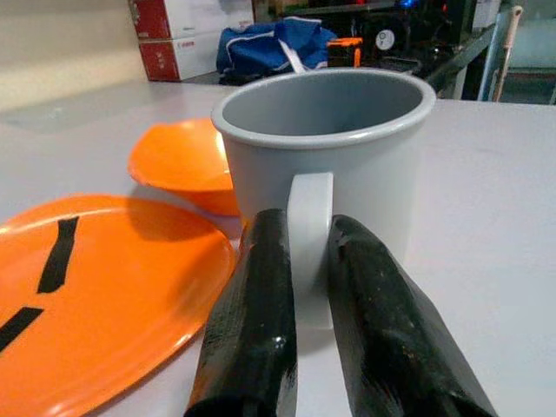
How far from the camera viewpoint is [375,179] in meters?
0.111

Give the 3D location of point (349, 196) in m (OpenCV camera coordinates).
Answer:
(0.023, -0.003, 0.112)

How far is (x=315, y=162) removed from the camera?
0.342 feet

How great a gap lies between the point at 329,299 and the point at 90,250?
229 mm

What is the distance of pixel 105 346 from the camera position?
0.183 metres

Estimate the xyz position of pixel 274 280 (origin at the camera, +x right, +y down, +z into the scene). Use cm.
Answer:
(-0.1, 1.4, 6.5)

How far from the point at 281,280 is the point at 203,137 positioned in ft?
1.018

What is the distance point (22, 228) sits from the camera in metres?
0.281

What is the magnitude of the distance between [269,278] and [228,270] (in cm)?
15.5

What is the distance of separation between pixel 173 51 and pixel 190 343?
85.4cm

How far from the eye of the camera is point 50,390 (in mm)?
162

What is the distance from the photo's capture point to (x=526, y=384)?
149 mm

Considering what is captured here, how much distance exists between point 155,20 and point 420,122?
92.6 cm

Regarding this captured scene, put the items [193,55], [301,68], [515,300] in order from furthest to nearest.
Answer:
[193,55] → [301,68] → [515,300]

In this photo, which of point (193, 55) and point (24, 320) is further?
point (193, 55)

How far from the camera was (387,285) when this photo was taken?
0.064 m

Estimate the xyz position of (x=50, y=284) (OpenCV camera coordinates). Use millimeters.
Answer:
(-150, 52, 231)

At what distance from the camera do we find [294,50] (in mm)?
764

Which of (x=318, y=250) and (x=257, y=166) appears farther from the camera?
(x=257, y=166)

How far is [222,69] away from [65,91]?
0.380m

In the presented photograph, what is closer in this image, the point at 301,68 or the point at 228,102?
the point at 228,102

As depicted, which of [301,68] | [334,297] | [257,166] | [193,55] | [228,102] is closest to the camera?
[334,297]

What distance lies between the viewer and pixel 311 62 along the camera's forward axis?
2.558 ft
